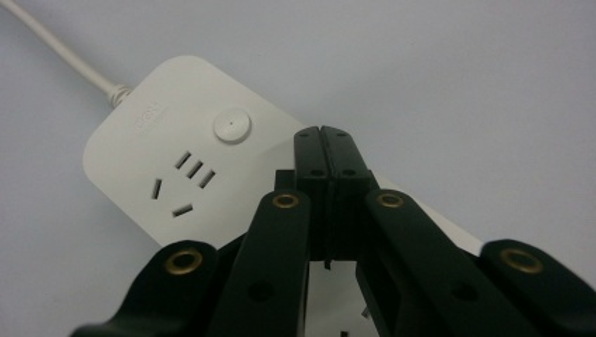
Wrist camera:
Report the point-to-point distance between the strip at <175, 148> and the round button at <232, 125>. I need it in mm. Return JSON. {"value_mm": 24}
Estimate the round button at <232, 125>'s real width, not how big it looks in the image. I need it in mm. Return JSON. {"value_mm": 14}
